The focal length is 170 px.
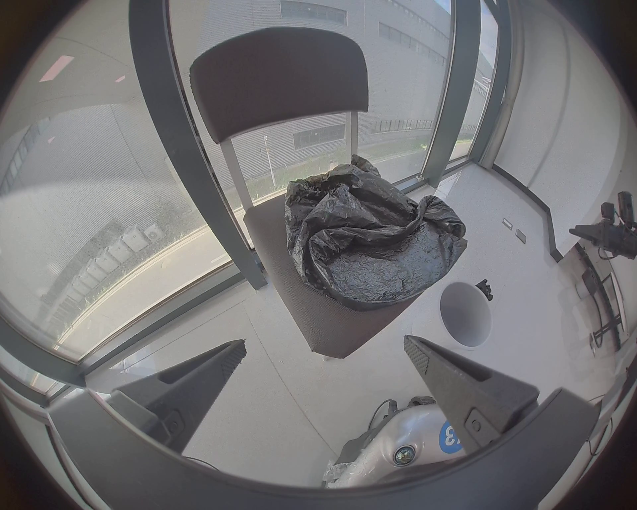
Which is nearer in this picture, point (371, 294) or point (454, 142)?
point (371, 294)

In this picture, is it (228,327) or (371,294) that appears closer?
(371,294)

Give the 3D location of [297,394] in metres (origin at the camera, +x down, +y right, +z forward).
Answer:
(0.496, -0.076, 0.514)

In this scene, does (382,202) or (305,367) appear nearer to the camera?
(382,202)

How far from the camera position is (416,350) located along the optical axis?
0.081m

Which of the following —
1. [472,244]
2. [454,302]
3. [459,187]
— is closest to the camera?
[454,302]

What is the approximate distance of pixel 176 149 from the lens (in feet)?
0.806

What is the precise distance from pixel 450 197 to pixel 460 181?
502 mm

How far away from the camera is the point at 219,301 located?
2.429 feet

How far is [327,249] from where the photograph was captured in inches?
10.46

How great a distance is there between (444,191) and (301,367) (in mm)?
1655

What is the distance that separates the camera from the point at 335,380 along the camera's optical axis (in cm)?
54.0

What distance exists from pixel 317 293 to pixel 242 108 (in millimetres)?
349

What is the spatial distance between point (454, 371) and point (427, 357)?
0.021m

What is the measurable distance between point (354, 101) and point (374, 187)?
0.886 ft

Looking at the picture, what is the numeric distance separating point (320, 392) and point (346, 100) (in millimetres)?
891

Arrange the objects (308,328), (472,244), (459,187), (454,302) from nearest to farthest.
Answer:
(308,328), (454,302), (472,244), (459,187)

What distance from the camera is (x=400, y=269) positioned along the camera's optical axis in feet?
0.834

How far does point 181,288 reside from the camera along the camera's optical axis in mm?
693

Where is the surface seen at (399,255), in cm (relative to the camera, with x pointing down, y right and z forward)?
(-0.1, 13.8, 27.5)

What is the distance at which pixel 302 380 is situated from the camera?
1.790 ft

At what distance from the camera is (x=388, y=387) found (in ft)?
1.663

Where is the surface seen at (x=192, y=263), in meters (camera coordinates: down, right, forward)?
(0.034, -0.569, 0.671)
